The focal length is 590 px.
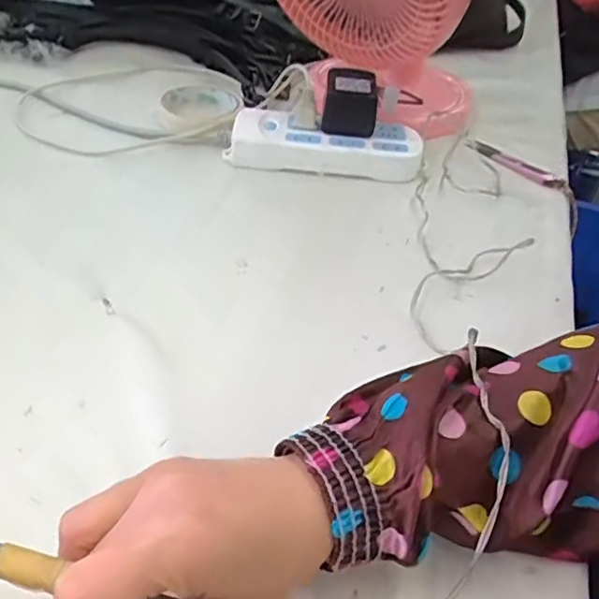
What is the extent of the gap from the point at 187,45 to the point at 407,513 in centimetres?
65.3

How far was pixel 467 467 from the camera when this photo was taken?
0.274 m

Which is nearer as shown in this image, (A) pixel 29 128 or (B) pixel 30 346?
(B) pixel 30 346

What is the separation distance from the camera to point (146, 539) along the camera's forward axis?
8.31 inches

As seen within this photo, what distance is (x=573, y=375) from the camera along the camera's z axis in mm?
299

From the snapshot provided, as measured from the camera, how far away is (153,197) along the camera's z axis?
517 mm

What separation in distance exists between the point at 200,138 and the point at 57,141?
139mm

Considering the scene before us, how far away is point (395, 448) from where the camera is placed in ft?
0.861

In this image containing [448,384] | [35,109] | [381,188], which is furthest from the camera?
[35,109]

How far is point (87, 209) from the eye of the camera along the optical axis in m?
0.499

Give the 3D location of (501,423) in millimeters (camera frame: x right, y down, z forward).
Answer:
(96, 59, 282)

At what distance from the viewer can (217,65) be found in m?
0.717

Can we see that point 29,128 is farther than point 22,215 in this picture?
Yes

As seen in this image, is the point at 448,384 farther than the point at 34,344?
No

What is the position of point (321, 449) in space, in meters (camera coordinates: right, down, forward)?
(0.010, 0.067, 0.265)

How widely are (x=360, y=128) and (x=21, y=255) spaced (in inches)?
12.80

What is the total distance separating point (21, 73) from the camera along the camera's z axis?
676 millimetres

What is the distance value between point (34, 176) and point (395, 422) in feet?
1.341

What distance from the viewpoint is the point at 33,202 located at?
501mm

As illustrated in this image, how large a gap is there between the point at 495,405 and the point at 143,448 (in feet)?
0.626

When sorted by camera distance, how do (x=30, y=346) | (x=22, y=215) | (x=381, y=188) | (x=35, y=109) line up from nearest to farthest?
(x=30, y=346) < (x=22, y=215) < (x=381, y=188) < (x=35, y=109)

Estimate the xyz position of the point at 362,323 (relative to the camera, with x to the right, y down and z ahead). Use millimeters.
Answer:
(45, 17, 417)

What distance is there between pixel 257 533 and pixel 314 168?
1.311 ft
